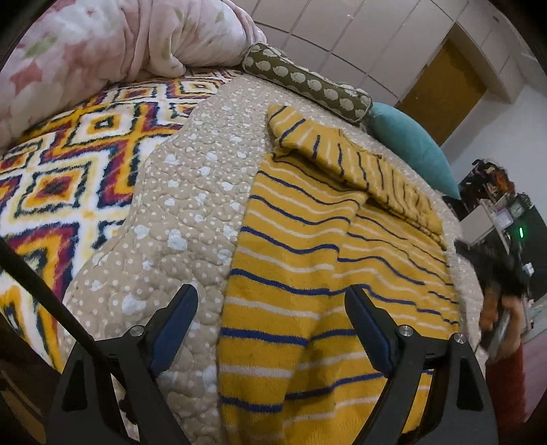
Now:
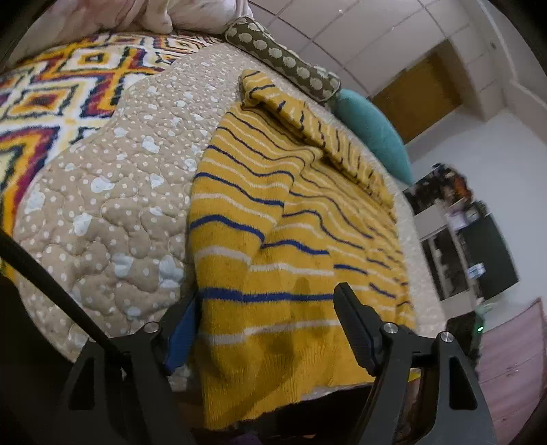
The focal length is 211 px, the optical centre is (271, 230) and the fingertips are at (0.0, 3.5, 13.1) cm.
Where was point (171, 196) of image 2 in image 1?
[207, 302]
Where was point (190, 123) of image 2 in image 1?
[219, 196]
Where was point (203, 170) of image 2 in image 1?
[239, 265]
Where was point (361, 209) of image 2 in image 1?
[411, 250]
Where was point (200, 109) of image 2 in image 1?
[228, 173]
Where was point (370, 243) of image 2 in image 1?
[421, 289]
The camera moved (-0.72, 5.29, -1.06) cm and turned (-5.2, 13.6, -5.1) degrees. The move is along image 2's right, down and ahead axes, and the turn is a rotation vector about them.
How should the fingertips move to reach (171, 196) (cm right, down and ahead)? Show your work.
Match in image 1: (207, 302)
Lens distortion: too large to triangulate
Depth by eye: about 12.2 cm
Right of the camera: about -6.4 cm
Down from the camera: about -2.1 cm
From the fingertips = (right, down, depth) - fingertips = (-6.4, -2.1, 12.2) - (0.0, 3.5, 13.1) = (-6.4, -5.6, -0.9) cm
Is that point where the fingertips would close? no
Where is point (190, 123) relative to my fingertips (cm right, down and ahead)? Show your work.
Match in image 1: (219, 196)
Lens distortion: too large to triangulate
Depth by eye: about 18.0 cm
Right of the camera: about -8.1 cm
Down from the camera: about -10.6 cm
From the fingertips = (right, down, depth) - fingertips = (-8.1, -10.6, 18.0) - (0.0, 3.5, 13.1) = (-8.1, -14.1, 4.9) cm
Is that point where the fingertips would close? no
